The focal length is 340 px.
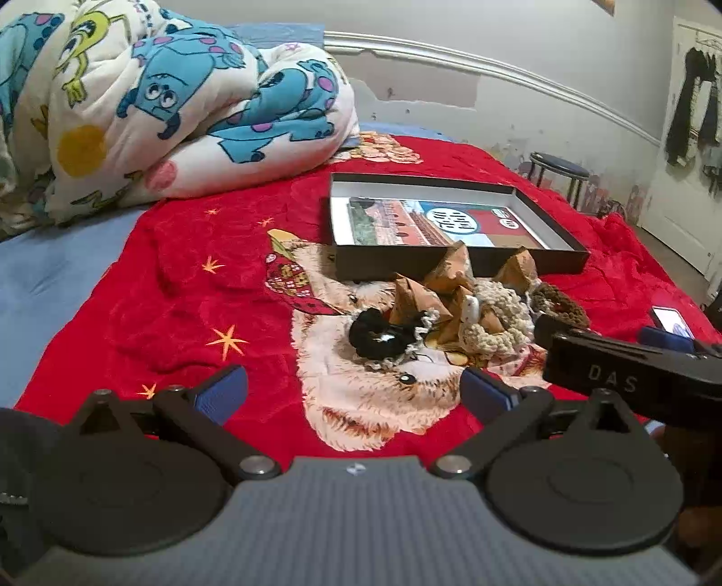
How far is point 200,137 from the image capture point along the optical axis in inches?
19.49

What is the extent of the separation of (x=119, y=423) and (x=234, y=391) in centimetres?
5.6

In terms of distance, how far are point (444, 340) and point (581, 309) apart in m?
0.162

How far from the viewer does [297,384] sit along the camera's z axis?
0.733ft

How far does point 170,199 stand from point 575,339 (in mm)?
551

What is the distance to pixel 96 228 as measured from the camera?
410 mm

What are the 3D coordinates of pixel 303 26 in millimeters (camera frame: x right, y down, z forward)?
(-205, -1004, 999)

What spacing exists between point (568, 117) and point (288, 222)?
1.924 metres

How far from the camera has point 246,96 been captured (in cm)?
50.1

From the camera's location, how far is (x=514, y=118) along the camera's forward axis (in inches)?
56.76

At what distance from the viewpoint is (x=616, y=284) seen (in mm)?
356

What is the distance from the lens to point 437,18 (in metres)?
1.079

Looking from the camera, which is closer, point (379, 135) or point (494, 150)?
point (379, 135)

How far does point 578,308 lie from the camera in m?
0.292

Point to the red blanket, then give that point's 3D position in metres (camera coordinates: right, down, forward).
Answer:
(181,289), at (-0.161, 0.002, 0.278)

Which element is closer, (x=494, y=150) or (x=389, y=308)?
(x=389, y=308)

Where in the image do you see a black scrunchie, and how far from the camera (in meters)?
(379, 336), 0.241 meters

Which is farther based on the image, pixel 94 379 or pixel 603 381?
pixel 94 379

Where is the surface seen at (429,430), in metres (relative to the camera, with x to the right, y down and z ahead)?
(0.046, 0.093, 0.199)
